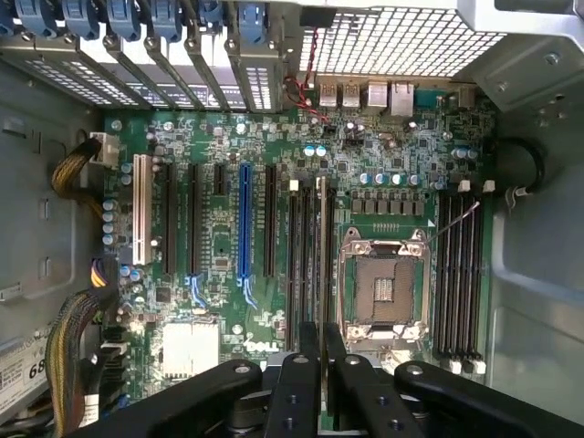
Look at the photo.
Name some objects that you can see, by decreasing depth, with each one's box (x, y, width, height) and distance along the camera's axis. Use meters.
1. black RAM slot: [468, 205, 16, 154]; 0.296 m
2. green motherboard: [104, 89, 391, 312]; 0.295 m
3. black RAM slot: [285, 192, 13, 158]; 0.292 m
4. black RAM slot: [298, 187, 14, 135]; 0.292 m
5. black RAM slot: [264, 165, 12, 112]; 0.287 m
6. black RAM slot: [187, 163, 16, 113]; 0.285 m
7. black RAM slot: [321, 188, 16, 134]; 0.284 m
8. black RAM slot: [214, 163, 13, 32]; 0.283 m
9. red wire: [284, 28, 44, 95]; 0.283 m
10. blue expansion slot: [237, 163, 19, 145]; 0.283 m
11. black RAM slot: [162, 163, 16, 112]; 0.283 m
12. white expansion slot: [132, 154, 20, 111]; 0.276 m
13. blue plastic clip: [238, 4, 28, 41]; 0.166 m
14. blue plastic clip: [107, 0, 34, 42]; 0.166 m
15. blue plastic clip: [62, 0, 37, 40]; 0.165 m
16. blue plastic clip: [151, 0, 31, 42]; 0.165 m

